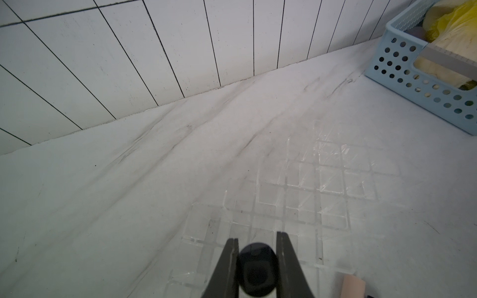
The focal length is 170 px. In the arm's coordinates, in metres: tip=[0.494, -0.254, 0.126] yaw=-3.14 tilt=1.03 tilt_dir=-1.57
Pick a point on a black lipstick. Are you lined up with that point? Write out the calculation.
Black lipstick: at (257, 271)
Going straight down, the gripper lands at: (247, 244)
Gap right in the image: about 0.004 m
Gap up in the image: about -0.011 m
Image right, in the arm's axes = (cos(yaw), sin(yaw)) = (cos(-3.14), sin(-3.14)) = (-1.000, -0.002)
Image up, in the arm's axes = (-sin(yaw), cos(yaw)) = (0.002, -1.000)
Move = gap right * image right + gap up * image up = 0.004 * (-1.000, -0.002) + (-0.011) * (0.002, -1.000) = (-0.004, 0.011) m
Target = tip + move = (0.494, -0.254) + (-0.004, 0.011) = (0.490, -0.243) m
Length of the move = sqrt((-0.004)^2 + 0.011^2) = 0.012 m
Lined up (within 0.02 m)? 0.012 < 0.02, so yes
